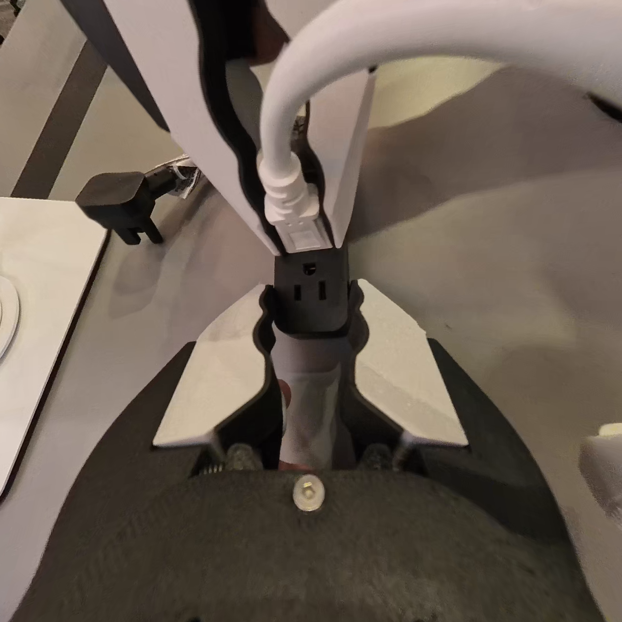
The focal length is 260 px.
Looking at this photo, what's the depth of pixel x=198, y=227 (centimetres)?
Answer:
18.6
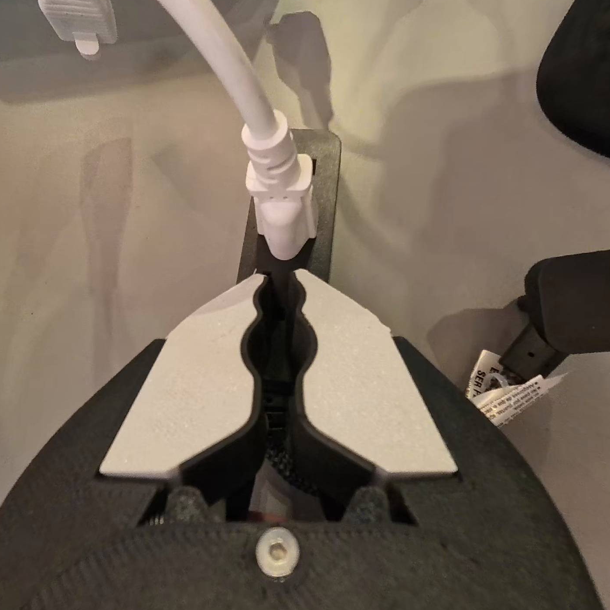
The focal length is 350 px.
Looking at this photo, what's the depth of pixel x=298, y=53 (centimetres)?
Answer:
21.4
